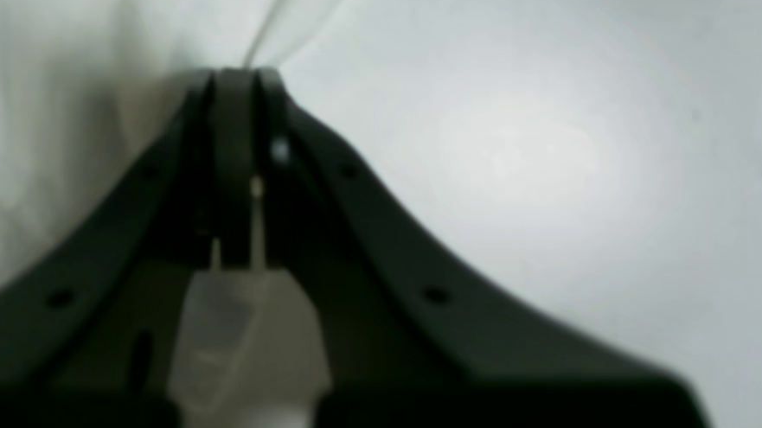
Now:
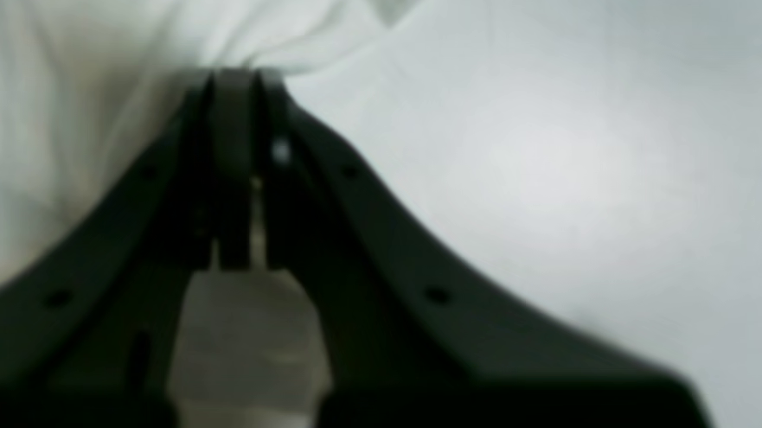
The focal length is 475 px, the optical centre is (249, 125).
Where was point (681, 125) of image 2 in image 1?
[600, 69]
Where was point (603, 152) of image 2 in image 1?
[529, 97]
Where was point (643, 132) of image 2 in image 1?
[565, 77]
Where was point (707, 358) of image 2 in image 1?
[626, 286]
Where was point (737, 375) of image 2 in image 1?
[653, 301]
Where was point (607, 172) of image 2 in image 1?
[533, 115]
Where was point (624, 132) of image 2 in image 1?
[547, 77]
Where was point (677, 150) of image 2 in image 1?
[596, 93]
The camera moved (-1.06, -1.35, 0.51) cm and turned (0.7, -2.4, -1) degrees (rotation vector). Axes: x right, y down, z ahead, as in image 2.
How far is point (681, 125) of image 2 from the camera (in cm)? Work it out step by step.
In image 1: (600, 69)
Lens distortion: small
Corrected for the turn = (600, 69) rotated by (-0.7, 2.4, 1) degrees = (632, 80)
Disparity in x = 632 − 681 = -49 px
Pixels from centre = 632 − 249 = 383 px
Depth = (focal length × move right − pixels from centre × move ahead) ÷ disparity = (475 × (-1.06) − 383 × 0.51) ÷ (-49) = (-503.5 − 195.33) ÷ (-49) = -698.83 ÷ (-49) = 14.3 cm
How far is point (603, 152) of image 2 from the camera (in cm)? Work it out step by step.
In image 1: (529, 97)
Lens distortion: small
Corrected for the turn = (529, 97) rotated by (-0.7, 2.4, 1) degrees = (557, 107)
Disparity in x = 557 − 603 = -46 px
Pixels from centre = 557 − 249 = 308 px
Depth = (focal length × move right − pixels from centre × move ahead) ÷ disparity = (475 × (-1.06) − 308 × 0.51) ÷ (-46) = (-503.5 − 157.08) ÷ (-46) = -660.58 ÷ (-46) = 14.4 cm
